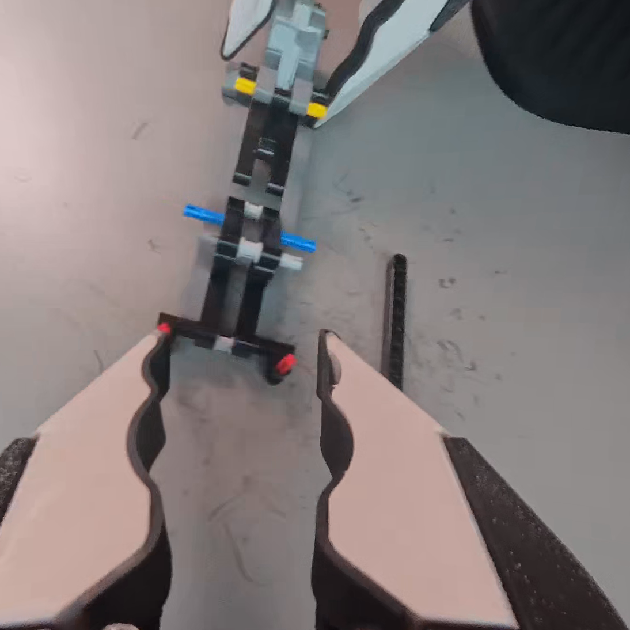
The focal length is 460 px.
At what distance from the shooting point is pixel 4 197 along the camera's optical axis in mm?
195

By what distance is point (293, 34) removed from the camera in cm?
22.3

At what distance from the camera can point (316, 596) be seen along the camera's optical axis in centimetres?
7.9

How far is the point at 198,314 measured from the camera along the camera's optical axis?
201mm

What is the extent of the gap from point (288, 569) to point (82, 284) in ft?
0.472

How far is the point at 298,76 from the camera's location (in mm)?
229

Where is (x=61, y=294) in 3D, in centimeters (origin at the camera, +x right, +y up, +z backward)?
(-10.7, 0.7, -18.4)

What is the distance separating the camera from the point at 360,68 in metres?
0.243

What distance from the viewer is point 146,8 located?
0.900 feet

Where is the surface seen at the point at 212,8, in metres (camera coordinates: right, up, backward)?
(-0.063, 0.170, -0.291)

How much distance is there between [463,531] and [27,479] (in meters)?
0.075

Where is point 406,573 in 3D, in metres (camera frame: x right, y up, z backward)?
(0.013, -0.039, -0.065)

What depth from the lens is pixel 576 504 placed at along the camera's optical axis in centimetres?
21.9

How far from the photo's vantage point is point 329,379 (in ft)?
0.413
